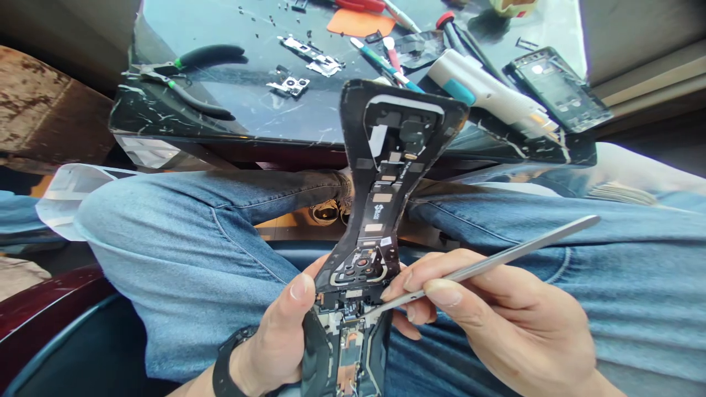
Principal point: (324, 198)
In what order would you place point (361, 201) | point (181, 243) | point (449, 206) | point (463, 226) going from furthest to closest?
point (449, 206) → point (463, 226) → point (181, 243) → point (361, 201)

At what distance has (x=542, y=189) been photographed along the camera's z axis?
34.0cm

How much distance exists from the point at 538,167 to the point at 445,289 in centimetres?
58.9

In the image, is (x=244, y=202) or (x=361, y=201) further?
(x=244, y=202)

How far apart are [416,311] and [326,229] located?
661mm

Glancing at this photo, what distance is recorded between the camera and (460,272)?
105mm

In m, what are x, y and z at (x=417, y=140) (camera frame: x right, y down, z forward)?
(0.041, -0.034, 0.076)

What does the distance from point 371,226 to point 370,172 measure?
1.84 inches

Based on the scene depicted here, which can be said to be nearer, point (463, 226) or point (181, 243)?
point (181, 243)

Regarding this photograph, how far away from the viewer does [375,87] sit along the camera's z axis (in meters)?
0.07

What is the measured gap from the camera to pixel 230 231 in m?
0.24

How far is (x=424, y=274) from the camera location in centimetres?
11.2

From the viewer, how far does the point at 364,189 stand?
0.319 ft

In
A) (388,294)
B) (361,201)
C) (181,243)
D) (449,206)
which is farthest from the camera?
(449,206)

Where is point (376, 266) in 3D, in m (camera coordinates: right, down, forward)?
(0.040, 0.067, 0.130)

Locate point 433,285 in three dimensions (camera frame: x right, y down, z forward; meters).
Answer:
(0.064, 0.066, 0.100)

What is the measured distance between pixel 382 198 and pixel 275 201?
0.24m

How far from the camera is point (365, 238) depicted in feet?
0.37

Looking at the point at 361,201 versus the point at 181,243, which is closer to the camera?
the point at 361,201

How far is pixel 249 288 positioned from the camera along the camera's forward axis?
20.4 cm

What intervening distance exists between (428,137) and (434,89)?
19.4 centimetres

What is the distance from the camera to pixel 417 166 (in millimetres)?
99

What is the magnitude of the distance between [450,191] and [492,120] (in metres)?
0.16
